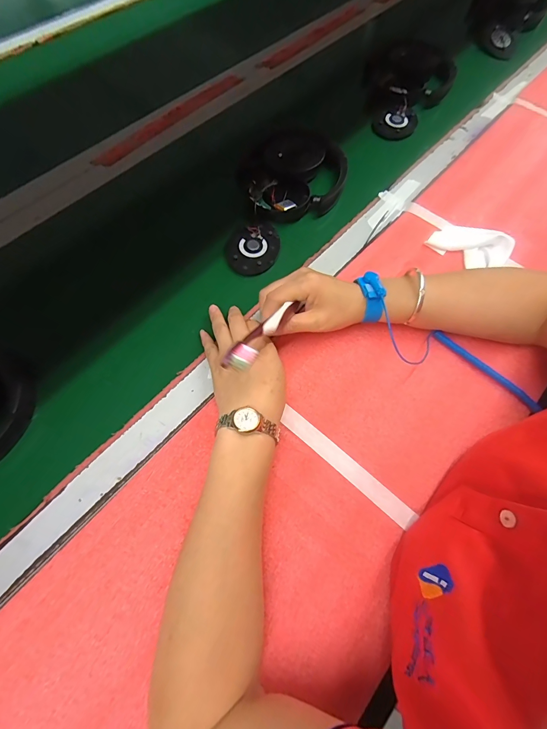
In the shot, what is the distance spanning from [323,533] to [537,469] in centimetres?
17.9

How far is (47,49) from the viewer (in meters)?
0.612

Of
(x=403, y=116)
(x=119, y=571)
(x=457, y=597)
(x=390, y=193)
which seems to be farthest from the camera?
(x=403, y=116)

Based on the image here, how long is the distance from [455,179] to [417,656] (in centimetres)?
57.8

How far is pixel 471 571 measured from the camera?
0.721 feet

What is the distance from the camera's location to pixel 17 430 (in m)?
0.325

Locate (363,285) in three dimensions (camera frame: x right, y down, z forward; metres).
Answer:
(0.096, -0.085, 0.352)

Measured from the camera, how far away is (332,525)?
1.009ft

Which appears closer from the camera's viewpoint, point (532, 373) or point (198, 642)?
point (198, 642)

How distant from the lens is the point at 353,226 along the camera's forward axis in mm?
457

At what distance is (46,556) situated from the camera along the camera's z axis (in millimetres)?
299

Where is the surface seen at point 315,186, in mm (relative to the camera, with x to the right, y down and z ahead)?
(65, -276, 507)

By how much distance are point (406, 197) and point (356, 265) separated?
0.163 m

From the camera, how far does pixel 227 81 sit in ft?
1.883

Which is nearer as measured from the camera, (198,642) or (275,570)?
(198,642)

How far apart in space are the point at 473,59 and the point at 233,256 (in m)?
0.608

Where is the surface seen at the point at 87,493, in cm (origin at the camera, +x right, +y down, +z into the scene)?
(-18.2, 12.6, 32.1)

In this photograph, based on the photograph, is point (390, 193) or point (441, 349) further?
point (390, 193)

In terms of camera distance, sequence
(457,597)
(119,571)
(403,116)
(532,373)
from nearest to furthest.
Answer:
(457,597), (119,571), (532,373), (403,116)

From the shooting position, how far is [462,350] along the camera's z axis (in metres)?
0.373

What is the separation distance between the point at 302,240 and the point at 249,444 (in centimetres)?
32.9

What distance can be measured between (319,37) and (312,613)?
3.055 ft

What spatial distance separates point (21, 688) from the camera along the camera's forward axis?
0.842 feet
